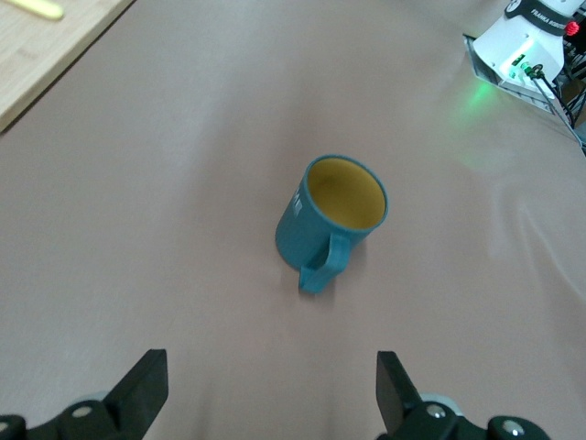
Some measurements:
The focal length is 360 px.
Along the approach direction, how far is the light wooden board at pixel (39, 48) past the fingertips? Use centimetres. 23.0
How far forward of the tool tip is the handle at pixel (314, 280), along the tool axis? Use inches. 6.0
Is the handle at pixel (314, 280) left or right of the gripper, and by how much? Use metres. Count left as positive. -0.027
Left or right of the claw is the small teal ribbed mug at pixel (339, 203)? right
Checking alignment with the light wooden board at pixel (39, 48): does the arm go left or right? left
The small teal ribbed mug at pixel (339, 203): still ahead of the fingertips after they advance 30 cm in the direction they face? no
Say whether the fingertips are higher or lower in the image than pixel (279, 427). higher
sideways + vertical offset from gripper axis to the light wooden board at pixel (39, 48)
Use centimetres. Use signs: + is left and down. (26.2, -22.9)
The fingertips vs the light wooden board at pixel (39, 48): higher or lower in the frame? lower
